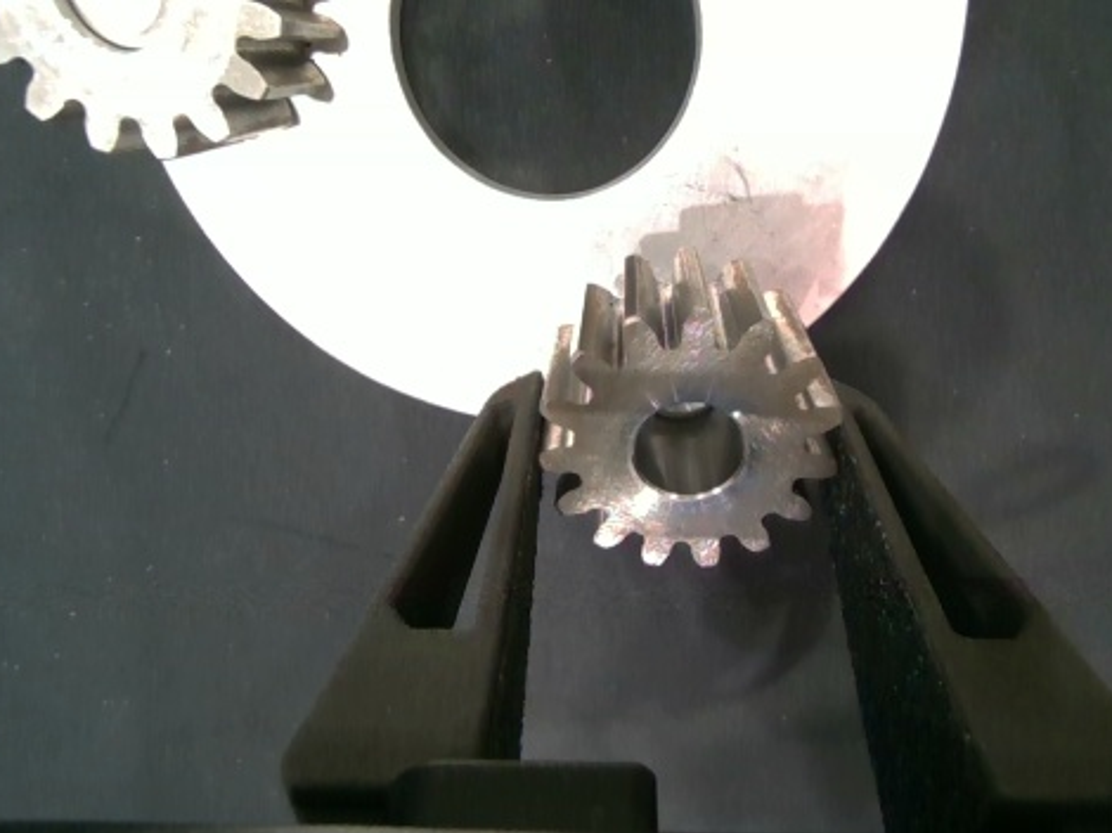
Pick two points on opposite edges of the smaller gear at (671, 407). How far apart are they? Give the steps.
Physical span ≈ 4.0 cm
Endpoints: (542, 403), (840, 414)
Apparent span = √((840 - 542)² + (414 - 403)²) = 298 px
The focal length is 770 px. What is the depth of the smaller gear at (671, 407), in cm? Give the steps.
Distance = focal length · physical span / apparent span = 770 · 4.0 / 298 = 10.3 cm
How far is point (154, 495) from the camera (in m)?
0.165
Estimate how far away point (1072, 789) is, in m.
0.063
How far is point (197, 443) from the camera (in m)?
0.160
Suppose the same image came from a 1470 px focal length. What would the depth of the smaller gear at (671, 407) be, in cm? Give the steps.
Distance = focal length · physical span / apparent span = 1470 · 4.0 / 298 = 19.7 cm
